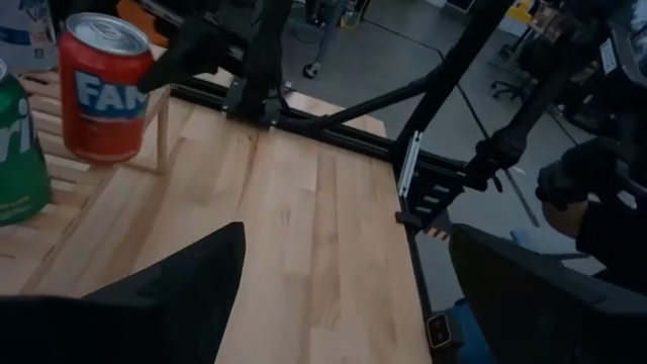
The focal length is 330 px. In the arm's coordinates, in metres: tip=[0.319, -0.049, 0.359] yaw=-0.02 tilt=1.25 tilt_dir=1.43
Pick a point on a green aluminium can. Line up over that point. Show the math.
Green aluminium can: pixel (25, 192)
Going straight down, the gripper lands: below the image
Gap right in the image ≈ -0.192 m
Gap up in the image ≈ 0.109 m
Image right, in the arm's axes = (cos(yaw), sin(yaw)) = (cos(-0.02), sin(-0.02)) = (1.000, -0.020)
Image up, in the arm's axes = (-sin(yaw), cos(yaw)) = (0.020, 1.000)
Move = gap right × image right + gap up × image up = -0.192 × (1.000, -0.020) + 0.109 × (0.020, 1.000) = (-0.190, 0.113) m
Goal = tip + move = (0.319, -0.049) + (-0.190, 0.113) = (0.129, 0.064) m
Length of the move = √((-0.190)² + 0.113²) = 0.221 m
Lined up before moving (within 0.02 m)? 0.221 ≥ 0.02, so no
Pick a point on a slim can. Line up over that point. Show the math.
Slim can: pixel (104, 49)
Going straight down, the gripper lands: below the image
Gap right in the image ≈ -0.168 m
Gap up in the image ≈ 0.178 m
Image right, in the arm's axes = (cos(yaw), sin(yaw)) = (cos(-0.02), sin(-0.02)) = (1.000, -0.020)
Image up, in the arm's axes = (-sin(yaw), cos(yaw)) = (0.020, 1.000)
Move = gap right × image right + gap up × image up = -0.168 × (1.000, -0.020) + 0.178 × (0.020, 1.000) = (-0.164, 0.181) m
Goal = tip + move = (0.319, -0.049) + (-0.164, 0.181) = (0.155, 0.132) m
Length of the move = √((-0.164)² + 0.181²) = 0.244 m
Lined up before moving (within 0.02 m)? 0.244 ≥ 0.02, so no
